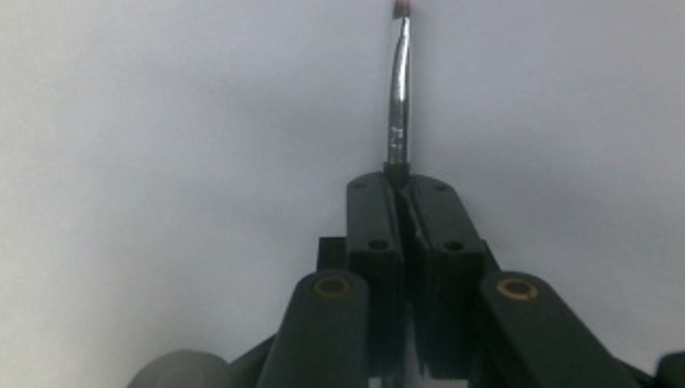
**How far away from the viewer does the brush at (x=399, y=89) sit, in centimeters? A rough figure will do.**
11 centimeters

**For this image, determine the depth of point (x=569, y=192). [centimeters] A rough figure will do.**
11 centimeters

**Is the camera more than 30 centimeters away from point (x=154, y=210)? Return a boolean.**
False

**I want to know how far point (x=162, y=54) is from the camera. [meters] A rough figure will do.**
0.11 meters

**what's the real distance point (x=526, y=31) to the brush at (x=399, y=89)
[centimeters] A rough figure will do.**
3 centimeters

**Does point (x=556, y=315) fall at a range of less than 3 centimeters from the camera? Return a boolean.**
False

